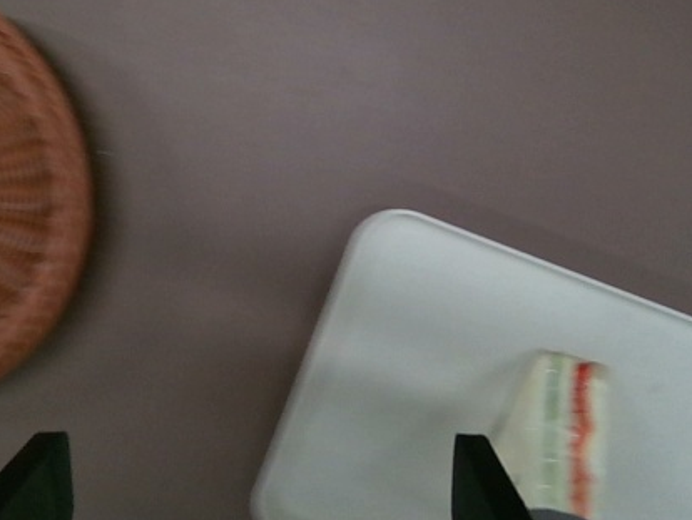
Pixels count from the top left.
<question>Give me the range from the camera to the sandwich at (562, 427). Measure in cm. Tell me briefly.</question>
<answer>Close to 42.8 centimeters.</answer>
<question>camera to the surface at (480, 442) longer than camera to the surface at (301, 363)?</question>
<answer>no</answer>
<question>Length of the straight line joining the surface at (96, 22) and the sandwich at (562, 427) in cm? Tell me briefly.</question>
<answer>It's about 41.7 centimeters.</answer>
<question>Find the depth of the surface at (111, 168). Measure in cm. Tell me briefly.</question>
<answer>Approximately 45.5 centimeters.</answer>
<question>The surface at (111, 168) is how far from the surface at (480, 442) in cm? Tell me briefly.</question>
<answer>Somewhere around 38.6 centimeters.</answer>
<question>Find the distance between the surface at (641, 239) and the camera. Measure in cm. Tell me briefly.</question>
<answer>I'd estimate 45.7 centimeters.</answer>
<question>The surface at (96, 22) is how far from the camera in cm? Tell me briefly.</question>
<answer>I'd say 43.9 centimeters.</answer>
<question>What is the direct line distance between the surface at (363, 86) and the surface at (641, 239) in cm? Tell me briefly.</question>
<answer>They're about 21.9 centimeters apart.</answer>
